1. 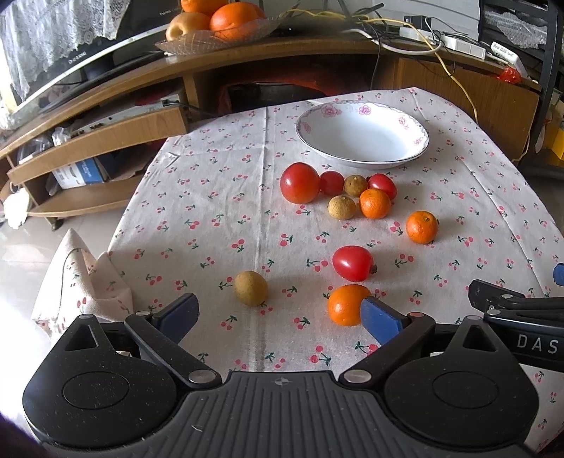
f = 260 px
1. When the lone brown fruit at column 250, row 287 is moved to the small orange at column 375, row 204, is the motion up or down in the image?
up
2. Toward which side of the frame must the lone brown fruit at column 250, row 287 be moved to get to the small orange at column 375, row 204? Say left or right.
right
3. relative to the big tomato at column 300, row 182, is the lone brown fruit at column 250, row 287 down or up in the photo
down
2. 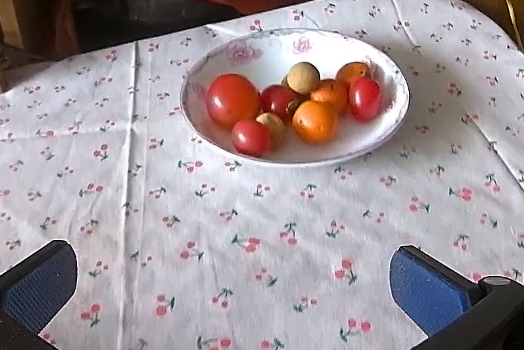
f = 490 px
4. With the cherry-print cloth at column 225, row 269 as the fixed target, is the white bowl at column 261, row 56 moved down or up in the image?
down
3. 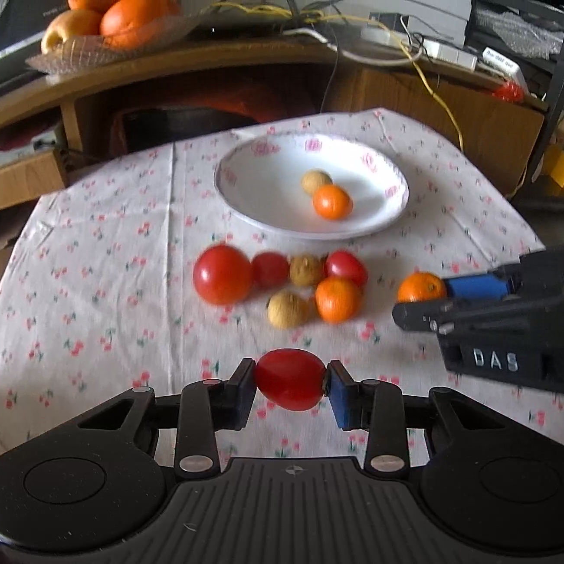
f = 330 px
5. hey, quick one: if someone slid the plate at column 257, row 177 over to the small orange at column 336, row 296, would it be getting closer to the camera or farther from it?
closer
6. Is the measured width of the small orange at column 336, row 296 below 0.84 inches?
nope
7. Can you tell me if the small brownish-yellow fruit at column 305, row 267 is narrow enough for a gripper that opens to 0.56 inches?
nope
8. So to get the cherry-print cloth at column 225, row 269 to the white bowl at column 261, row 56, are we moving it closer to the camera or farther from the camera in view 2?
farther
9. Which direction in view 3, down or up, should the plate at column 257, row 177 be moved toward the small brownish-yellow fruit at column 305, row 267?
down
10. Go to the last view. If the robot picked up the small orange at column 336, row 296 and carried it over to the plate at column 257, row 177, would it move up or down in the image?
up
